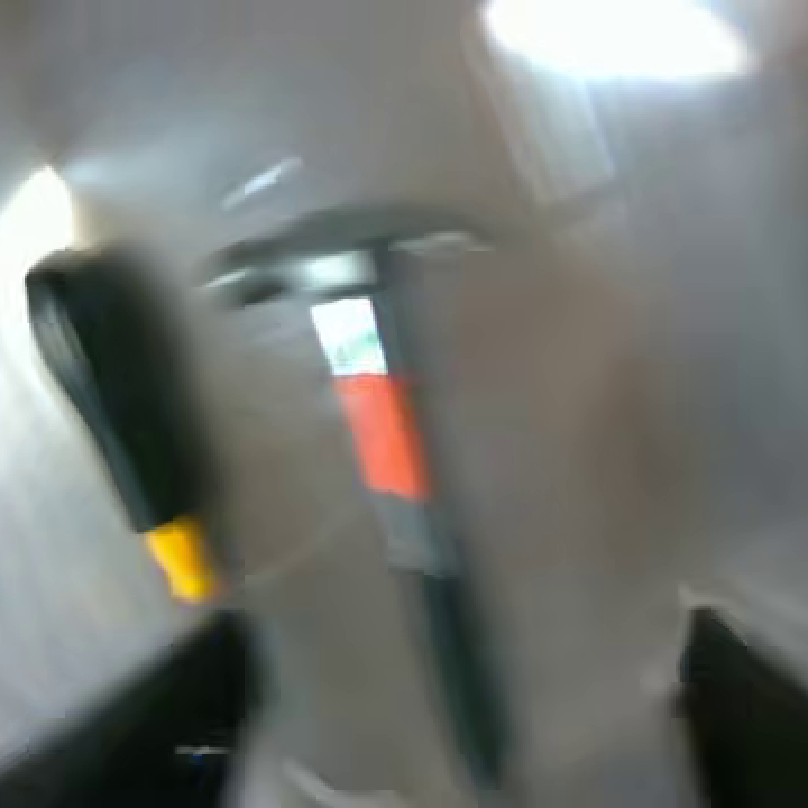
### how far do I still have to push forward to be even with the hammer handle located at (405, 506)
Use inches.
About 5 inches along the axis.

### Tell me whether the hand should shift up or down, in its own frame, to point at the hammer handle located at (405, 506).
It's down.

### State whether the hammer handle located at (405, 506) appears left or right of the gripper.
left

